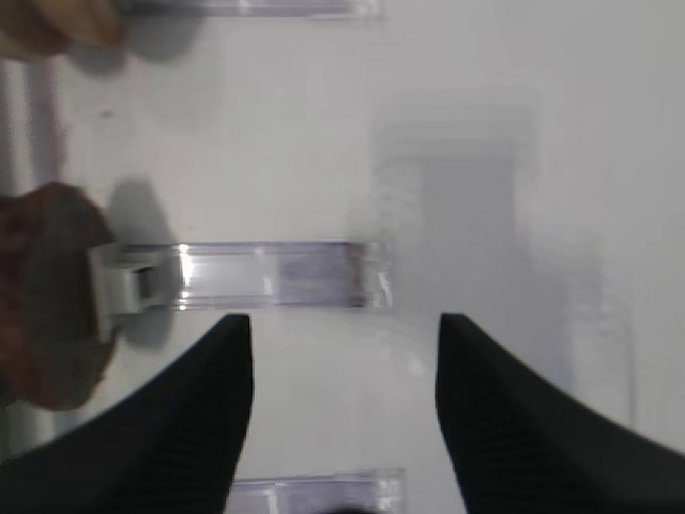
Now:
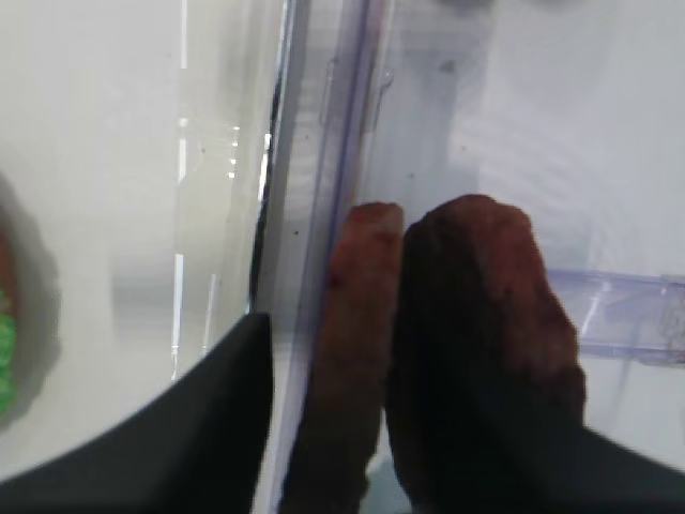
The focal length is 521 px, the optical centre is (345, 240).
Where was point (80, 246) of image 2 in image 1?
out of view
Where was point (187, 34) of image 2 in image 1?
out of view
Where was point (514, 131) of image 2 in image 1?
[170, 150]
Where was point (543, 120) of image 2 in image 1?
[190, 141]
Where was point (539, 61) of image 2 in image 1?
[177, 103]
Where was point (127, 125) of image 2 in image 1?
out of view
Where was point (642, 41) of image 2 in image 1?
[251, 79]
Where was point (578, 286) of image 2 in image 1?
[252, 255]
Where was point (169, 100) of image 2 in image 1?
out of view
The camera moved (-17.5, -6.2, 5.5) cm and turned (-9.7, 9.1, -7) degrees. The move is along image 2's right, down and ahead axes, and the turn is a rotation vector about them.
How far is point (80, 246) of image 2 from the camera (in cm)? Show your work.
Same point in image 1: out of view, so can't triangulate
Depth by eye ≈ 15.8 cm
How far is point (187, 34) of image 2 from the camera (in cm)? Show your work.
Same point in image 1: out of view, so can't triangulate
Depth by eye ≈ 15.0 cm
